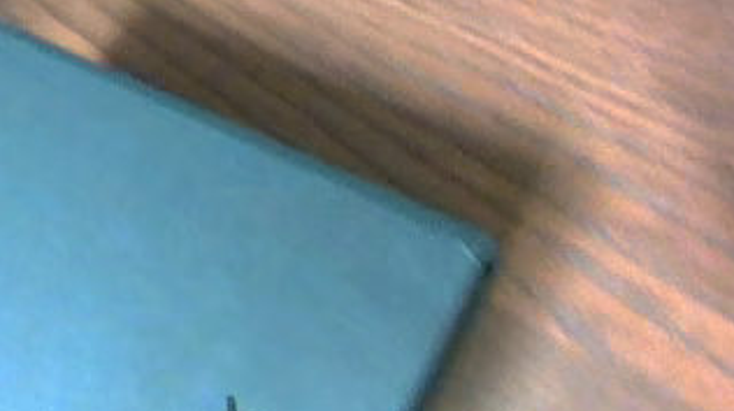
Ranking the spot at pixel (330,263) and the spot at pixel (31,3) by depth, the farther comes out as the spot at pixel (31,3).
Ranking the spot at pixel (1,121) and the spot at pixel (505,54) by depth, the farther comes out as the spot at pixel (505,54).
Ranking the spot at pixel (310,94) and the spot at pixel (163,377) by depth, the farther comes out as the spot at pixel (310,94).
From where the picture was taken, the spot at pixel (198,101) is about 318 millimeters away.
Taking depth into account, the spot at pixel (163,377) and the spot at pixel (505,54) are 175 millimeters apart.
The distance of the spot at pixel (330,263) from the spot at pixel (310,94) is about 118 millimeters.
In the real scene, the spot at pixel (198,101) and the spot at pixel (1,121) are separated by 96 millimeters, point to point.
